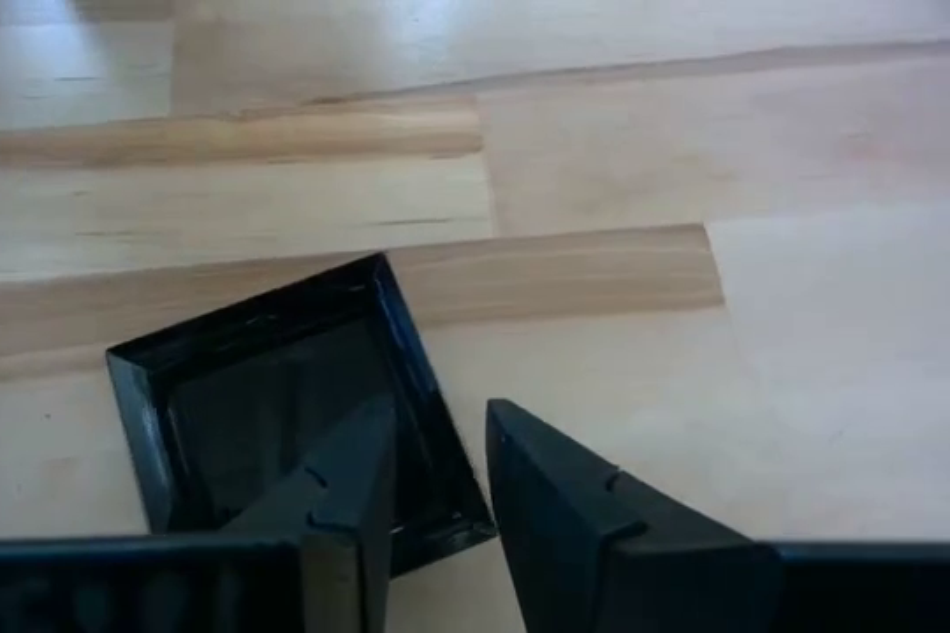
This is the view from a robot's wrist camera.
Relative to my fingers, the angular black plate seen at x=241, y=380 is on my left.
Moving straight along its axis, the tool tip reaches the level of the angular black plate seen at x=241, y=380 after 1.5 cm.
In gripper coordinates, the vertical delta from the gripper's pointing axis to the angular black plate seen at x=241, y=380 is 0.1 cm up.
